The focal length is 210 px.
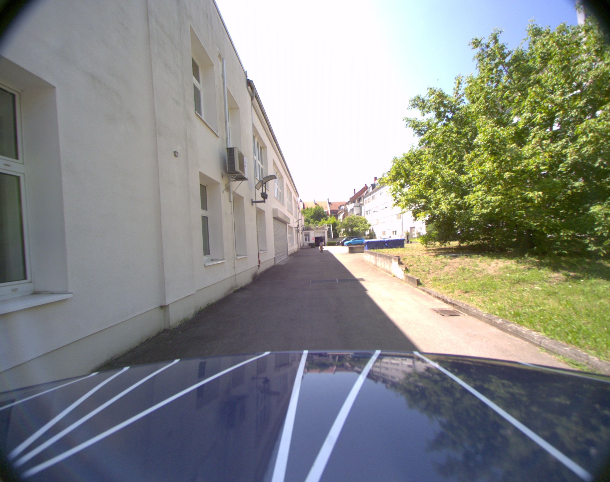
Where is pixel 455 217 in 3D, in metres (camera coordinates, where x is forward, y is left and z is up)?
(8.32, -5.80, 1.00)

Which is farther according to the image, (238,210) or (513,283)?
(238,210)

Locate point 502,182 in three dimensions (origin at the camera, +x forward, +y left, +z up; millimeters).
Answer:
(5641, -5169, 1594)

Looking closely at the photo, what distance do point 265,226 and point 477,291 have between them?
9.72m

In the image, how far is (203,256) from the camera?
633 centimetres

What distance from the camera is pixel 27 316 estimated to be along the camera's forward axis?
7.48ft

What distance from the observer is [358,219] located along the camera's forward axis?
56.2 metres

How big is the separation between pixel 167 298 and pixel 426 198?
10118 mm

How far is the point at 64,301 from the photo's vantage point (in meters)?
2.36

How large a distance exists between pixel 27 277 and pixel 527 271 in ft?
33.3

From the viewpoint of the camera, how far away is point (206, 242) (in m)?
6.16

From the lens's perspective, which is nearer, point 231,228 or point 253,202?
point 231,228

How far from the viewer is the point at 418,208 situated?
866cm

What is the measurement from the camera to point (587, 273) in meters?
5.52

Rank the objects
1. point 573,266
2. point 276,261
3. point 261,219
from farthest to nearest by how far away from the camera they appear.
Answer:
point 276,261 > point 261,219 > point 573,266

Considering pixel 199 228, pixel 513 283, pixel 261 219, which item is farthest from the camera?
pixel 261 219

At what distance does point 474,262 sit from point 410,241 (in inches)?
972

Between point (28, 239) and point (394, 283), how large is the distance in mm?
8836

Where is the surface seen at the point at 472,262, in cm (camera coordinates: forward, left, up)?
(799, -621, -71)

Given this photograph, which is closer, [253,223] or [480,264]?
[480,264]

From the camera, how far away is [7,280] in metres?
2.40

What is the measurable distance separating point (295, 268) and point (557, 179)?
10772 millimetres

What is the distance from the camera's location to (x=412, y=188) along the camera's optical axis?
9.56 metres
